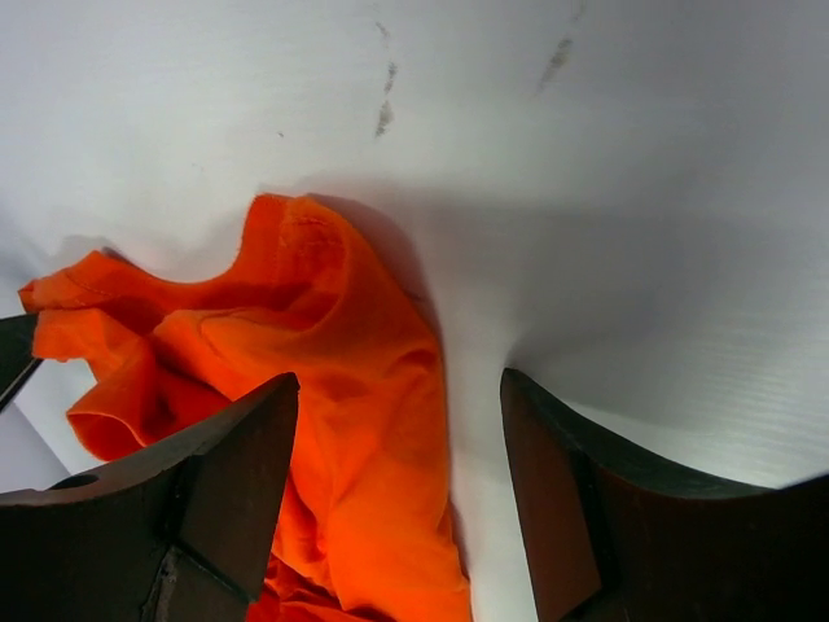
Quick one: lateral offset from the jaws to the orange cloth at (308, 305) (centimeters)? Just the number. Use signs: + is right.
-3.0

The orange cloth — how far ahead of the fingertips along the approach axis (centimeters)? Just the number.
2.9

